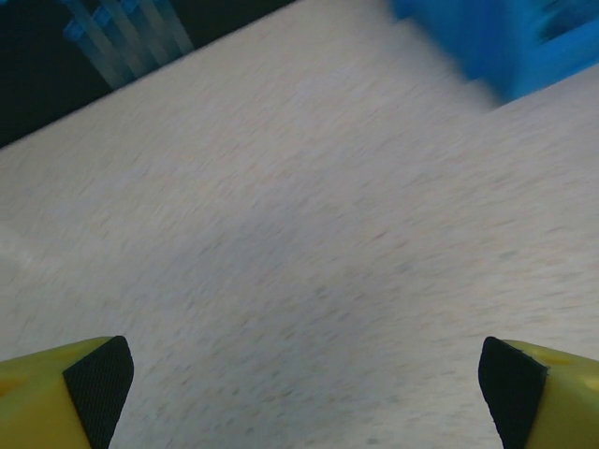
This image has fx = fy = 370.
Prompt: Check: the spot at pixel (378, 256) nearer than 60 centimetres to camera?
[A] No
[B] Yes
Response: B

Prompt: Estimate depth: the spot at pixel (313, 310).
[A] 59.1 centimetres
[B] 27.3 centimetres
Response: B

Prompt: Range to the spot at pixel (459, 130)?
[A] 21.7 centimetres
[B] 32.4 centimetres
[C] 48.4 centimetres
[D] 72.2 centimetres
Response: B

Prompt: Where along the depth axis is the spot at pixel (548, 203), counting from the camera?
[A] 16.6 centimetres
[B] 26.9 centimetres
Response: B

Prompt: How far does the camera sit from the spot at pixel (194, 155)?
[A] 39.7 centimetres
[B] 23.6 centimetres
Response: A

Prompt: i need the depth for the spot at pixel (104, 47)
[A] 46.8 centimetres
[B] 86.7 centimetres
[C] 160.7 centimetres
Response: A

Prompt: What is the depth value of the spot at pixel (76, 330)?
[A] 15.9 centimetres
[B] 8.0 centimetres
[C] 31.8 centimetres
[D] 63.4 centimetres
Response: C

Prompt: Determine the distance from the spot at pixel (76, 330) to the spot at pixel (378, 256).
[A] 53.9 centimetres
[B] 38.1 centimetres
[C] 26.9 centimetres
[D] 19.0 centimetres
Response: C

